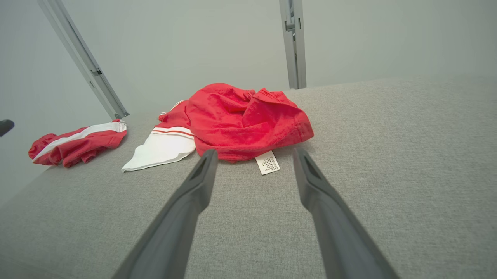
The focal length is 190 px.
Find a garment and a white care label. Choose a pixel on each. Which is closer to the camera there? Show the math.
Garment: pixel (71, 147), depth ≈ 38.9 cm
White care label: pixel (268, 165), depth ≈ 26.2 cm
Compare the depths: 26.2 < 38.9
Closer to the camera: white care label
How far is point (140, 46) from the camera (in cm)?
87.8
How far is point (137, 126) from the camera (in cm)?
49.8
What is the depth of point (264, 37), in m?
0.746
